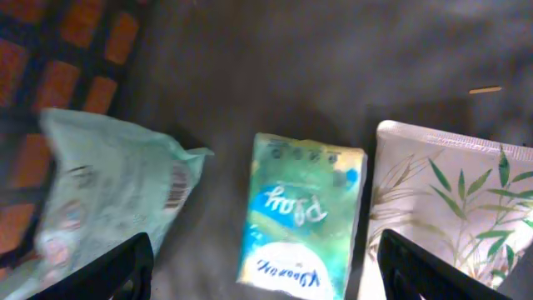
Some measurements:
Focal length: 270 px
If this photo were printed on thin paper and held up to a light, would the pale pouch at [108, 200] look to the right or left of the leaf-print pack at [440, 207] when seen from the front?
left
Would a block dropped immediately to the image-left of the green tissue pack at [304, 217] crowd the space between the green tissue pack at [304, 217] and the pale pouch at [108, 200]?
yes
If the robot turned its wrist camera as little as possible so that the leaf-print pack at [440, 207] ended up dead centre, would it turn left or right?
right
